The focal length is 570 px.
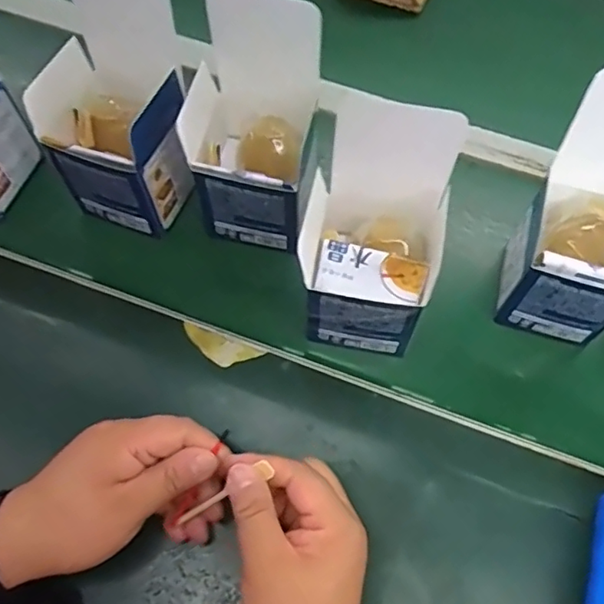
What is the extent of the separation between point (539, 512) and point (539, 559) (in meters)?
0.032

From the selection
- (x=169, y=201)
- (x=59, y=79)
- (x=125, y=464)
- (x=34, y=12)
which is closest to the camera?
(x=125, y=464)

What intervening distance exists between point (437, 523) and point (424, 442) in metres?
0.057

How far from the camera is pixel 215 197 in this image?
45.5 centimetres

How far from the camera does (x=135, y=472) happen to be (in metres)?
0.348

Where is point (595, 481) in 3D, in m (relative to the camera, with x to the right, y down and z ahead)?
(0.222, 0.135, 0.413)

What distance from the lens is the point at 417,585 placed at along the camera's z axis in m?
0.384

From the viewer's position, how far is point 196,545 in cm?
39.5

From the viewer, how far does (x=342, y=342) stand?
0.454 meters

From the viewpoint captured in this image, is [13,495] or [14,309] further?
[14,309]

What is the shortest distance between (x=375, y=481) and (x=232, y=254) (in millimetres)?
231

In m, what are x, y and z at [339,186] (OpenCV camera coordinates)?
(0.028, -0.082, 0.402)

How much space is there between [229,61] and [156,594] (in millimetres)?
386

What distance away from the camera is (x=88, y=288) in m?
0.470

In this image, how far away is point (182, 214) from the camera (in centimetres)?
49.3

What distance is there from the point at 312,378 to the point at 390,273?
106 mm

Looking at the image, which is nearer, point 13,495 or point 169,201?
point 13,495

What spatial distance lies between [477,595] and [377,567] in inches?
2.79

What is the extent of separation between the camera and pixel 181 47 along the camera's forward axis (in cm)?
47.1

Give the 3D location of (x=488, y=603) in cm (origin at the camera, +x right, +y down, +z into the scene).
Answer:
(12.8, 20.6, 38.0)

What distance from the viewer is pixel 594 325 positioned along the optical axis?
16.82 inches

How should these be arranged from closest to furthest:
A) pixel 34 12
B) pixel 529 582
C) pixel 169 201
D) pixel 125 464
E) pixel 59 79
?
pixel 125 464
pixel 529 582
pixel 59 79
pixel 169 201
pixel 34 12

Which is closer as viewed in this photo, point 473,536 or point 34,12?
point 473,536
